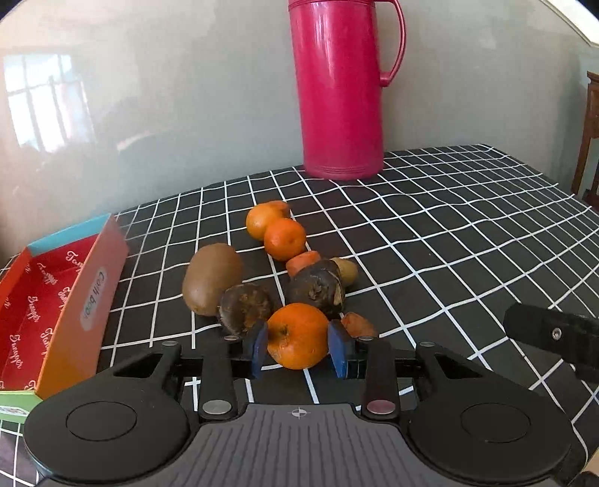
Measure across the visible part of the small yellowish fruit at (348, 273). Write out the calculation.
Actual size: about 2.3 cm
Edge pixels: (341, 257), (353, 283)
Size in pixels = sqrt((353 - 341)^2 + (283 - 257)^2) = 29 px
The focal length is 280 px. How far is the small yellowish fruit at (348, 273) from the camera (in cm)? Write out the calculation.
Depth = focal length * actual size / size in pixels = 280 * 2.3 / 29 = 22.2 cm
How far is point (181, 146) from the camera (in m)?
0.412
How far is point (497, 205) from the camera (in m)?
0.315
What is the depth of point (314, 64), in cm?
31.3
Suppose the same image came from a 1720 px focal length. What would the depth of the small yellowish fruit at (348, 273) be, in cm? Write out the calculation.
Depth = focal length * actual size / size in pixels = 1720 * 2.3 / 29 = 136.4 cm
